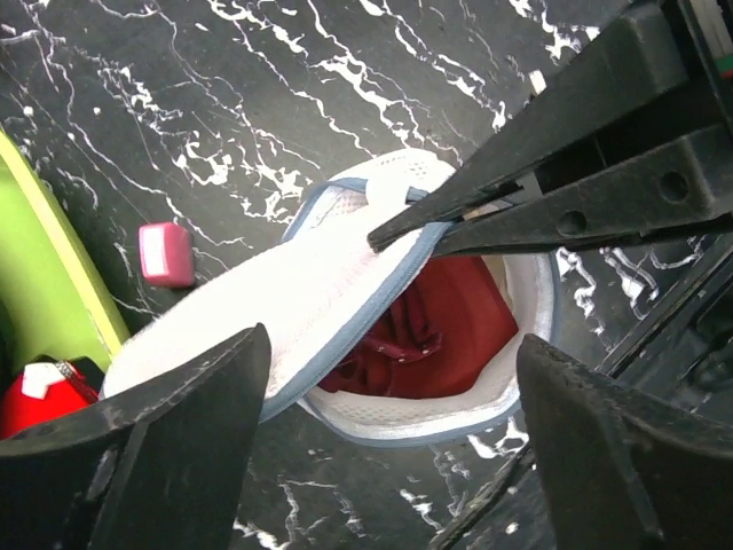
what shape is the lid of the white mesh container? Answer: it's a rounded oval.
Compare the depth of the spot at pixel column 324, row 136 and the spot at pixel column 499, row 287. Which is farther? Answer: The spot at pixel column 324, row 136
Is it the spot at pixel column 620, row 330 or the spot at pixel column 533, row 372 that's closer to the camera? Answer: The spot at pixel column 533, row 372
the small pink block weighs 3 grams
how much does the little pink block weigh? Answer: it weighs 3 grams.
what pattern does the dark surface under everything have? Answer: white marble-like veins
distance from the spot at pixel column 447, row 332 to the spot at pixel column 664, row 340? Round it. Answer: ~9 in
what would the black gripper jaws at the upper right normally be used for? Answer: they're used for grabbing and holding things.
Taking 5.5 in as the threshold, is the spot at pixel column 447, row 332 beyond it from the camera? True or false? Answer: True
